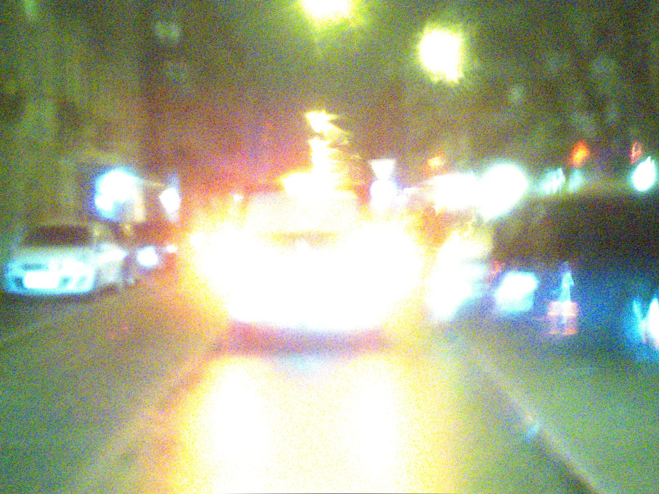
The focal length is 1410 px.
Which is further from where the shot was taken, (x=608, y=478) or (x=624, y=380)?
(x=624, y=380)

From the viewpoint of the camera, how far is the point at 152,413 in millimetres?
10763

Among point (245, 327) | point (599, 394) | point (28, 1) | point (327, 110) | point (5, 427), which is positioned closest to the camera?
point (5, 427)

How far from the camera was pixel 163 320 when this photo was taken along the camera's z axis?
21371 millimetres

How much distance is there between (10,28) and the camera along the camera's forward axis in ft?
119

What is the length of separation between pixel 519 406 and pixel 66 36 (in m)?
34.4

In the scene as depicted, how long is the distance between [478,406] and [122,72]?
145ft

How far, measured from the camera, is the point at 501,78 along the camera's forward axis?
78858mm

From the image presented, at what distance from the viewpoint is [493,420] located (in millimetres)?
10617

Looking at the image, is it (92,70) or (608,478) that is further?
(92,70)

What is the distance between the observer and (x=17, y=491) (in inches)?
311

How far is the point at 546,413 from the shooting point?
35.7ft

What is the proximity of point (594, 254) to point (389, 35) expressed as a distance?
3658 cm

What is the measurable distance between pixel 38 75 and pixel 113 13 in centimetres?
1467

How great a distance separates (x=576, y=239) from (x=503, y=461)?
609 centimetres

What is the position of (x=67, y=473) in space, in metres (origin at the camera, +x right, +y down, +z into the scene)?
(-1.56, 1.33, 8.39)

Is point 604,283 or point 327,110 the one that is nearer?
point 604,283

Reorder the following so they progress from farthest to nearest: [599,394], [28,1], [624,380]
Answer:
[28,1], [624,380], [599,394]

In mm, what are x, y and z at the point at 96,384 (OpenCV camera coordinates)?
(-2096, 1225, 12699)

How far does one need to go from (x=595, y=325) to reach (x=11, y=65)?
80.0ft

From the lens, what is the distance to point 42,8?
4059cm

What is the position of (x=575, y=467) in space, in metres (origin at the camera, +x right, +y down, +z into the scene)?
(1.50, 1.34, 8.59)

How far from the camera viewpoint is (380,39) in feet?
166
